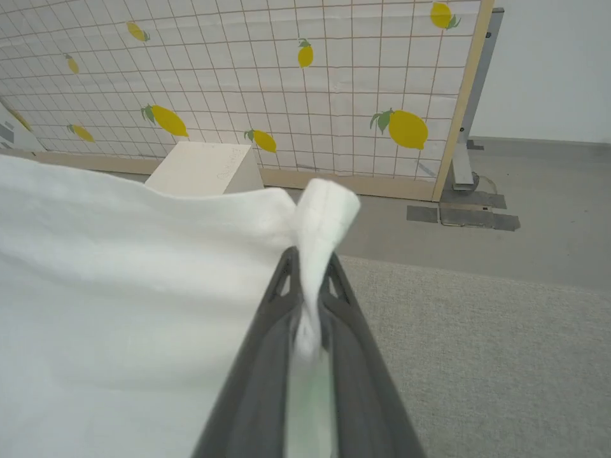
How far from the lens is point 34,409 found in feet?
0.694

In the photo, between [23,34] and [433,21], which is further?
[23,34]

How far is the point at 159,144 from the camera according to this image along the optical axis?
0.869m

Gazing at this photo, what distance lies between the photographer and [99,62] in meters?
0.705

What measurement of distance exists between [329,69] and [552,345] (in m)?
0.551

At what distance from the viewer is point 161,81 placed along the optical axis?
70.6 centimetres

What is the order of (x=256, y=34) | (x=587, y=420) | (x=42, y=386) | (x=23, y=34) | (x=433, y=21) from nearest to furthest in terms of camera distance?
(x=587, y=420), (x=42, y=386), (x=433, y=21), (x=256, y=34), (x=23, y=34)

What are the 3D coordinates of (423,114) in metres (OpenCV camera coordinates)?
(0.231, -0.222, 0.614)

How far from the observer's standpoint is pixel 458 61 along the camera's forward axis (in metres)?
0.526

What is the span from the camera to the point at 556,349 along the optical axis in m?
0.218

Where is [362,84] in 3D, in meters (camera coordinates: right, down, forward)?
(0.110, -0.274, 0.600)

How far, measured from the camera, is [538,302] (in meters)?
0.248

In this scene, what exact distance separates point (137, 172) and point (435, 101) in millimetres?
884

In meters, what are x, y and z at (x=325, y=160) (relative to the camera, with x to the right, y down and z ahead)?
(0.051, -0.165, 0.762)

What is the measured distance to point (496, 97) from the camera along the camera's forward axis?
72.9 centimetres

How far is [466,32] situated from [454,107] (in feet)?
0.428

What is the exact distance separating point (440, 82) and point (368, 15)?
170mm

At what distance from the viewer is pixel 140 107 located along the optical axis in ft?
2.568

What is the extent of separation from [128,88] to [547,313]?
89.2 cm

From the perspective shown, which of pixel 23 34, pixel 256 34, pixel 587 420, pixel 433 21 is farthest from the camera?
pixel 23 34

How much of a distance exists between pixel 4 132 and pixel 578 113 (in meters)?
1.664

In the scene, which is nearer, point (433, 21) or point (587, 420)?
point (587, 420)

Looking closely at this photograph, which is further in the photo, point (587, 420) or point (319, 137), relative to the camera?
point (319, 137)
